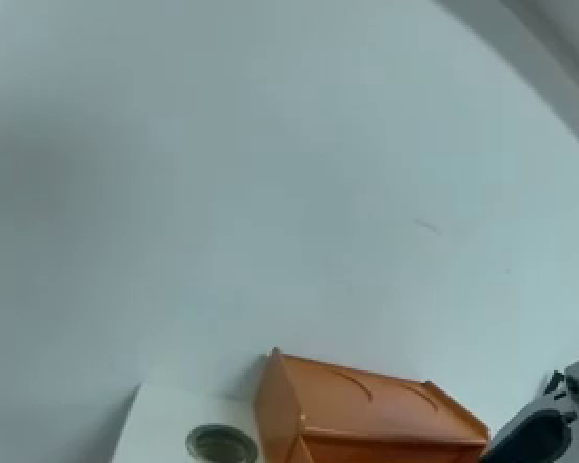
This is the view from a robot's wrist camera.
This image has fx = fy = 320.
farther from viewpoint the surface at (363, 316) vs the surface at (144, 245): surface at (363, 316)
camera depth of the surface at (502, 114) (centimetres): 43.4
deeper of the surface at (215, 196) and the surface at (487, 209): surface at (487, 209)
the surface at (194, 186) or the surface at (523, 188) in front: surface at (194, 186)
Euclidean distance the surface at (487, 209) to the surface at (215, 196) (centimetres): 38.3
